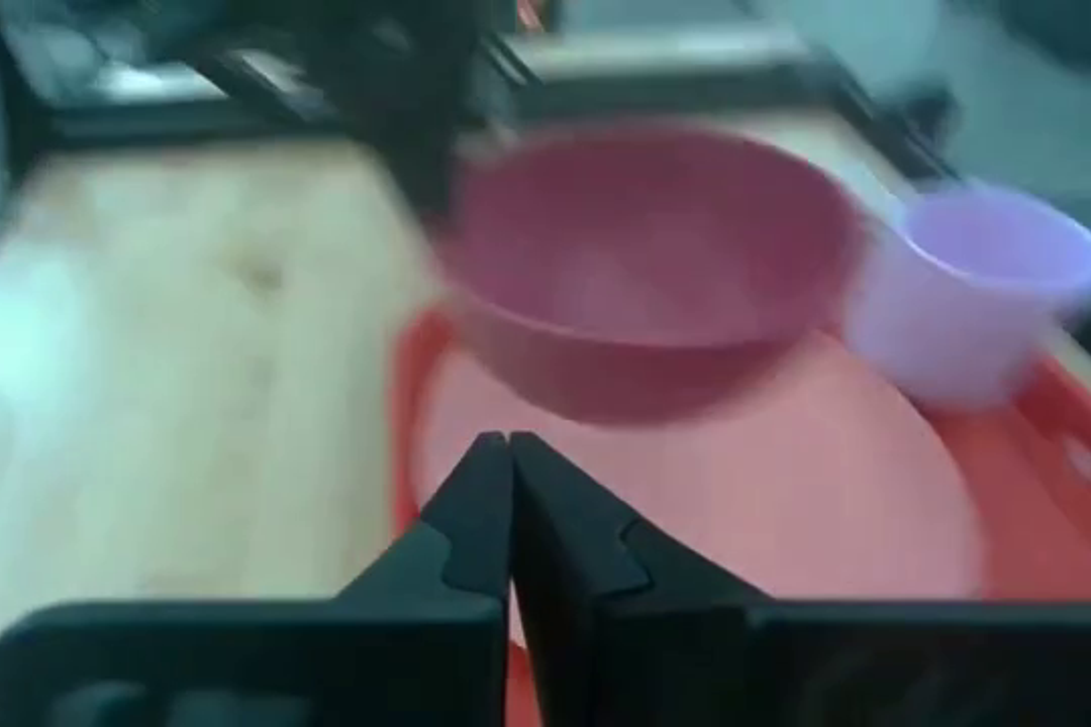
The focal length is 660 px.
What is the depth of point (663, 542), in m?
0.068
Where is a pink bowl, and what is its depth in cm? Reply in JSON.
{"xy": [647, 251], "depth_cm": 25.5}
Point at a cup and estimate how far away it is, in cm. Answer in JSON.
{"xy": [958, 346], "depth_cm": 30.6}
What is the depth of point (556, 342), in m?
0.185
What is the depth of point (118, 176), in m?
0.545
